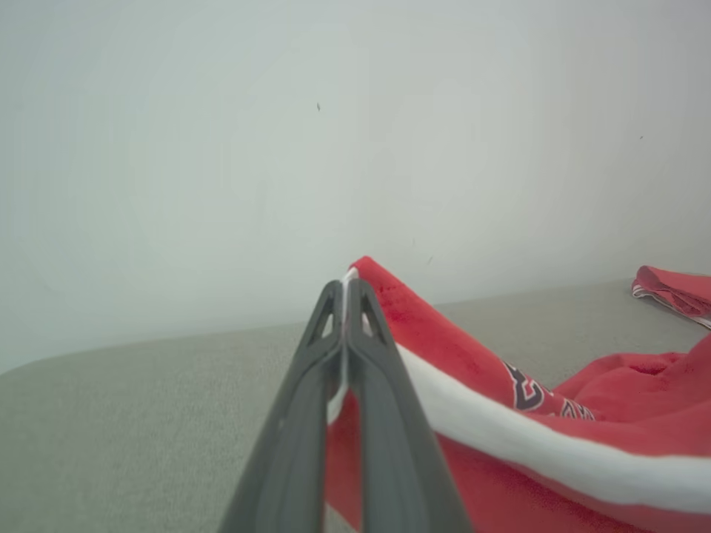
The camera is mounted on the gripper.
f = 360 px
1. How far is the folded red garment at column 702, row 292 from where the picture was taken (centimeters)? Return JSON.
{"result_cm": 45.5}
2. How far from the camera would you say pixel column 75, row 463 is (centimeters)? Return JSON.
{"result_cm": 25.8}
3. If I drew a straight line from pixel column 508, row 155 to the folded red garment at column 702, row 292, how long would it be (centimeters)? Return JSON.
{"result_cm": 32.8}
4. What distance is pixel column 508, row 155 from the camera at (centimeters)? Return JSON.
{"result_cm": 61.2}
5. At what distance from the camera does pixel column 564, row 230 appear (centimeters)? Return JSON.
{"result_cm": 69.7}
6. What's the distance to pixel column 152, row 62 from the camera position (centimeters)? Return JSON.
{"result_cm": 44.8}
7. I need to know: is pixel column 648, row 216 nearer the camera than pixel column 349, row 73 is? Return JSON.
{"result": false}
